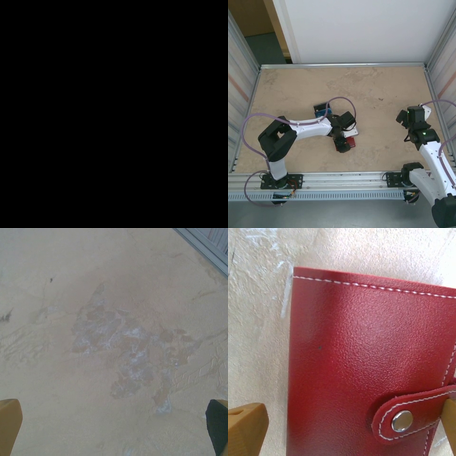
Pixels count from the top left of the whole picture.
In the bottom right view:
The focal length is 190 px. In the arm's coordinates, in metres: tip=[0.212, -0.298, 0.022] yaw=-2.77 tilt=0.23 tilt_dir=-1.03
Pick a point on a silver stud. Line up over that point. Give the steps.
Silver stud: at (402, 420)
Spot straight below the gripper: (352, 408)
Error right in the picture: about 0.021 m
Error up in the picture: about 0.005 m, ignoring height (the point only appears below the landing spot because of the viewpoint)
Picture right, in the arm's axes = (cos(yaw), sin(yaw)) = (cos(-2.77), sin(-2.77)) = (-0.932, -0.363)
Picture up, in the arm's axes = (-sin(yaw), cos(yaw)) = (0.363, -0.932)
Move = error right * picture right + error up * picture up = 0.021 * (-0.932, -0.363) + 0.005 * (0.363, -0.932) = (-0.018, -0.012) m
New position = tip + move = (0.212, -0.298) + (-0.018, -0.012) = (0.194, -0.310) m
Distance to move = sqrt((-0.018)^2 + (-0.012)^2) = 0.022 m
Lined up before moving (within 0.02 m)? 0.022 >= 0.02, so no
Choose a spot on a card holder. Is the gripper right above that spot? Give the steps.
Card holder: at (376, 356)
Spot straight below the gripper: (352, 408)
Error right in the picture: about 0.010 m
Error up in the picture: about 0.033 m
Picture right, in the arm's axes = (cos(yaw), sin(yaw)) = (cos(-2.77), sin(-2.77)) = (-0.932, -0.363)
Picture up, in the arm's axes = (-sin(yaw), cos(yaw)) = (0.363, -0.932)
Move = error right * picture right + error up * picture up = 0.010 * (-0.932, -0.363) + 0.033 * (0.363, -0.932) = (0.003, -0.034) m
New position = tip + move = (0.212, -0.298) + (0.003, -0.034) = (0.215, -0.332) m
Distance to move = sqrt(0.003^2 + (-0.034)^2) = 0.034 m
Lined up (within 0.02 m)? 0.034 >= 0.02, so no
